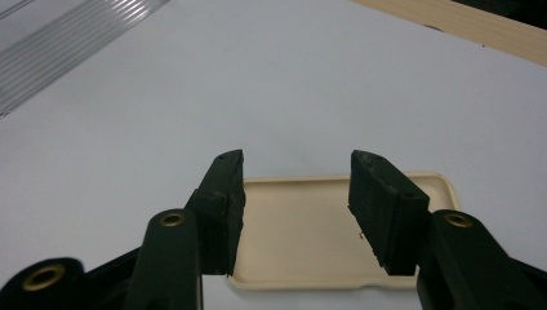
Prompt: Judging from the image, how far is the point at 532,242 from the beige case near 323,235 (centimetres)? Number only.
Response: 14.6

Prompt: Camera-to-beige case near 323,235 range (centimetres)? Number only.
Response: 20.8

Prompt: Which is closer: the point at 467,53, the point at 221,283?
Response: point at 221,283

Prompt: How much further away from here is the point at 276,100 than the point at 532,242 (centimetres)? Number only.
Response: 7.4

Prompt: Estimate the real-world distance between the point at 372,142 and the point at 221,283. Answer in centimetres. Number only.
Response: 16.5

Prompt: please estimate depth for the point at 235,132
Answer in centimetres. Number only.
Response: 25.6

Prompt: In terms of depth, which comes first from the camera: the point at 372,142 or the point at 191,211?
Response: point at 191,211

